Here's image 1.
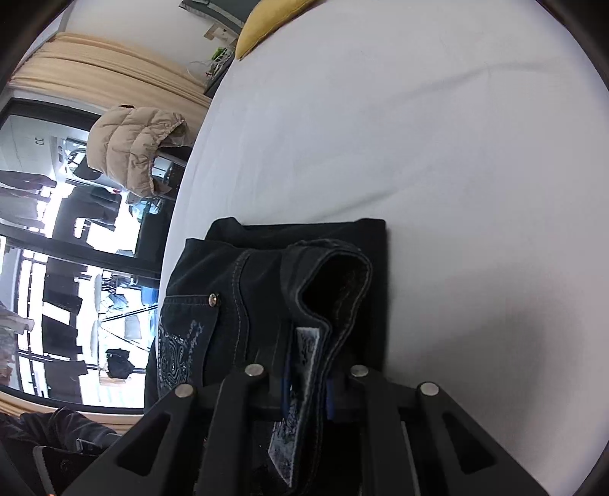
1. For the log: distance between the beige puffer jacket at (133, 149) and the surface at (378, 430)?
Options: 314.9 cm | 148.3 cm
148.3 cm
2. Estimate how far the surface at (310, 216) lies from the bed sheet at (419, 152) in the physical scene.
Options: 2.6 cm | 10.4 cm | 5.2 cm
10.4 cm
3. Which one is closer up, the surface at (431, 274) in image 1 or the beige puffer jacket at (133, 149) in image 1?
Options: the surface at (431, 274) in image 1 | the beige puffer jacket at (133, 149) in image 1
the surface at (431, 274) in image 1
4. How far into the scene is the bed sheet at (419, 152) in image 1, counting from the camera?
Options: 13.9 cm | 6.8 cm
13.9 cm
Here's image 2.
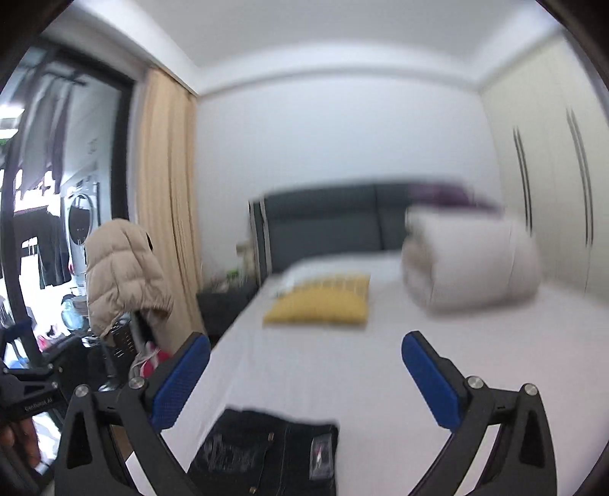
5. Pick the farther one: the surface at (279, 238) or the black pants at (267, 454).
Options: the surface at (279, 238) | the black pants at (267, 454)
the surface at (279, 238)
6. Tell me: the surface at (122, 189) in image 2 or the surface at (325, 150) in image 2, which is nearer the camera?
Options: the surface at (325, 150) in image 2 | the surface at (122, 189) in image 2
the surface at (122, 189) in image 2
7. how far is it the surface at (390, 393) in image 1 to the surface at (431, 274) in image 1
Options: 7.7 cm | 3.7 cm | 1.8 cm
7.7 cm
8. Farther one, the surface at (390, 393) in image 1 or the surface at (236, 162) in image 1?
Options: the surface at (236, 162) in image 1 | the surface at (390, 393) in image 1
the surface at (236, 162) in image 1
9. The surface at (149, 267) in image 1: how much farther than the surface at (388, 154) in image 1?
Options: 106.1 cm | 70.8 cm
106.1 cm
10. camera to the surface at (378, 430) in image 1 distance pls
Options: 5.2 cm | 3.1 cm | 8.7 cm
5.2 cm
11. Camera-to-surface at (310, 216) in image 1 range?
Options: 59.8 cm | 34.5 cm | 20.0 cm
20.0 cm
